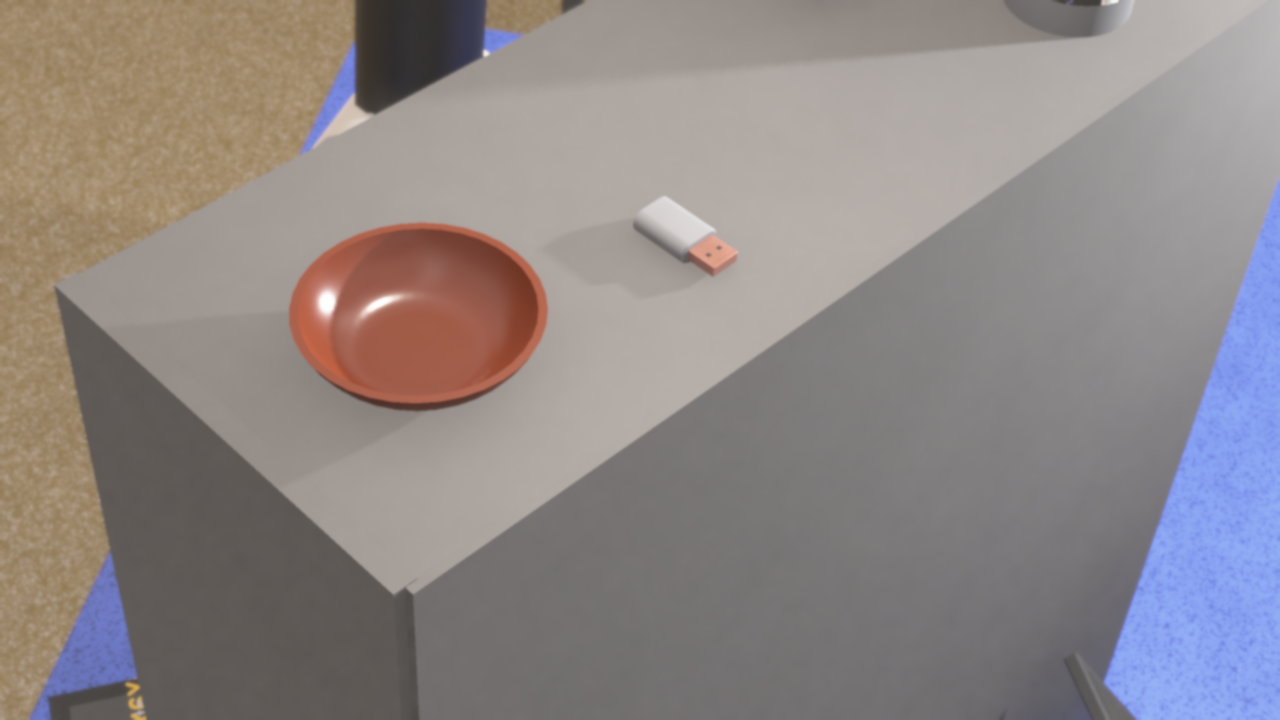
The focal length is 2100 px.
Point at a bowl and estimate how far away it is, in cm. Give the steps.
Location: (418, 315)
Edge pixels: (289, 316), (546, 316)
Apparent size = 546 − 289 = 257 px
Physical size ≈ 8.1 cm
Distance = focal length × physical size / apparent size = 2100 × 8.1 / 257 = 66.2 cm
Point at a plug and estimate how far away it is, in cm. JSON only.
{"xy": [684, 236], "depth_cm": 71.6}
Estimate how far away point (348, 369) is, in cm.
67.0
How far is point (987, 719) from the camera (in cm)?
112.3
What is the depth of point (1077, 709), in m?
1.250
